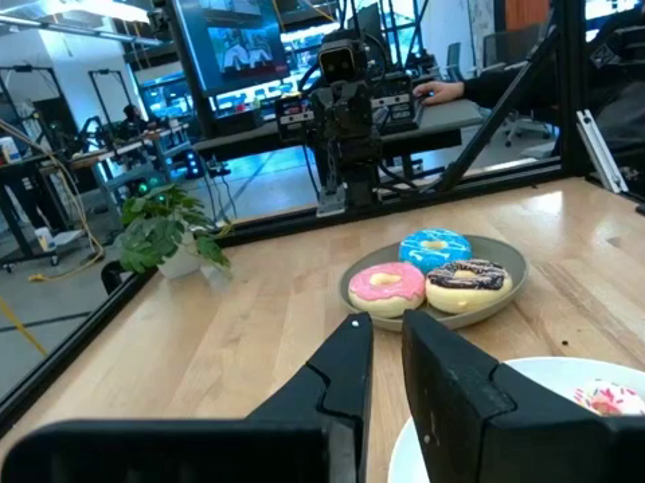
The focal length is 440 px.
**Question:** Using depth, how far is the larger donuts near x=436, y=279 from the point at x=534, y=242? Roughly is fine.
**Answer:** 7 inches

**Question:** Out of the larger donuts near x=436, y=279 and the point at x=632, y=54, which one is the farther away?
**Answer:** the point at x=632, y=54

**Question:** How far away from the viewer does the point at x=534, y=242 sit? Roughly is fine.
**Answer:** 20 inches

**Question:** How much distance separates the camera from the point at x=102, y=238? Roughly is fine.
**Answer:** 154 inches

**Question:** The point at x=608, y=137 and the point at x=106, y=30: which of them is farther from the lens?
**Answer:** the point at x=106, y=30

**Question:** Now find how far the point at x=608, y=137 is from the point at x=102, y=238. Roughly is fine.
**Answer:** 158 inches

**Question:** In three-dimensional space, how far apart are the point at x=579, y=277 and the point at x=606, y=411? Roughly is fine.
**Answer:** 8 inches

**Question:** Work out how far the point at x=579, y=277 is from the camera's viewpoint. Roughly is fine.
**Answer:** 16 inches

